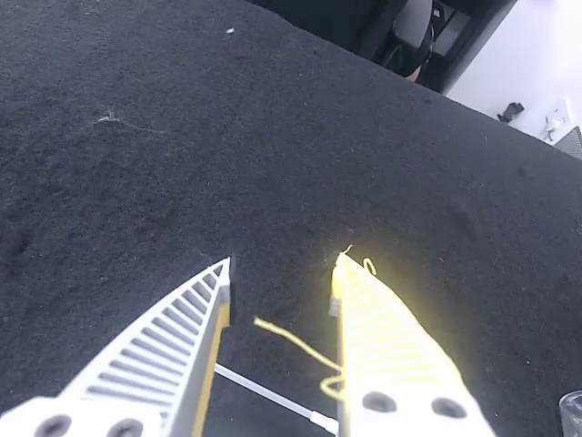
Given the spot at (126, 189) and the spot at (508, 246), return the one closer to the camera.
spot at (126, 189)

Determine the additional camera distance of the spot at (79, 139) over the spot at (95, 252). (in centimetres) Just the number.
5.5

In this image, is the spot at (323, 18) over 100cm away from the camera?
No.

